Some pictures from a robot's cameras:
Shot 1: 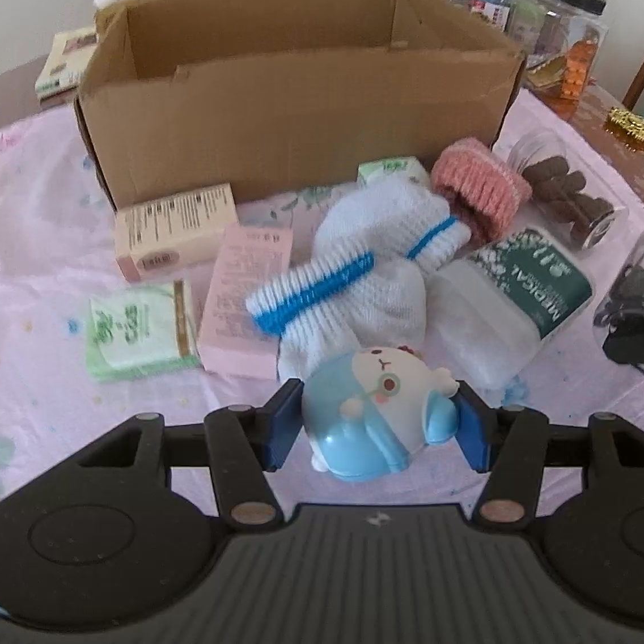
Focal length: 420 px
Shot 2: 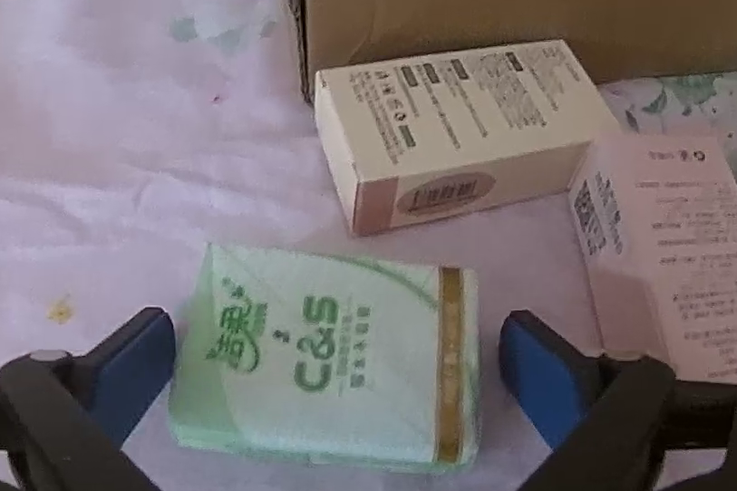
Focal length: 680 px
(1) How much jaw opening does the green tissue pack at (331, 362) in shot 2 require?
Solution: My estimate is 63 mm.
